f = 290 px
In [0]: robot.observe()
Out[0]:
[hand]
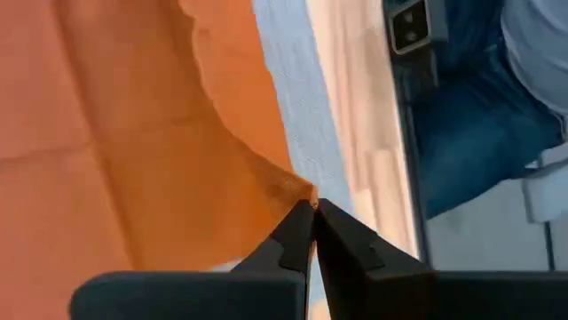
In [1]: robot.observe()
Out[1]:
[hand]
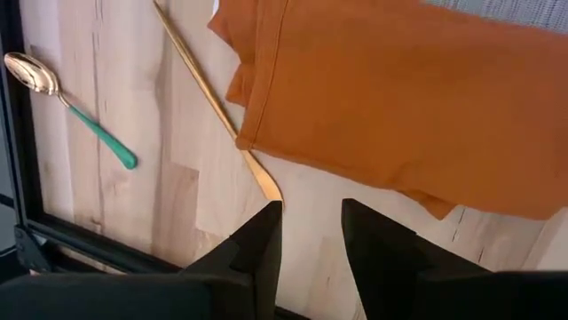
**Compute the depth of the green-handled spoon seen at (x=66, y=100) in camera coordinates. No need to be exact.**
313 mm from the camera.

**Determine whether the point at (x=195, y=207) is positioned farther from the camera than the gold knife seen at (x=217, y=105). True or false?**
true

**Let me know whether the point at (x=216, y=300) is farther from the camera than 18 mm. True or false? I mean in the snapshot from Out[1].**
true

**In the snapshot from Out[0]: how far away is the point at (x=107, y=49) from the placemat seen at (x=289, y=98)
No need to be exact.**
About 147 mm apart.

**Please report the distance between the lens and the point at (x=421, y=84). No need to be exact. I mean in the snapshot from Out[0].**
Estimated at 306 mm.

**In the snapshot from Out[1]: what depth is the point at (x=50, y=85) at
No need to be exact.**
I'd estimate 304 mm.

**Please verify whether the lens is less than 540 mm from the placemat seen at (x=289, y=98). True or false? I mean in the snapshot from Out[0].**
true

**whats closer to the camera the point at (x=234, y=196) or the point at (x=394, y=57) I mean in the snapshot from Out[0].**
That's the point at (x=234, y=196).

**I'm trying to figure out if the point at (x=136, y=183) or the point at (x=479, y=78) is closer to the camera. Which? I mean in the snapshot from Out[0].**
Closer: the point at (x=136, y=183)

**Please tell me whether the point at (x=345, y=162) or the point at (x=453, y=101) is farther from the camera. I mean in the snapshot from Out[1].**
It would be the point at (x=345, y=162).

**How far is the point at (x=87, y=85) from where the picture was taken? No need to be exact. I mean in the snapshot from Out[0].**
199 mm from the camera.

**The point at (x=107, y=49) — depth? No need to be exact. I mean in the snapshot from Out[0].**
204 mm.

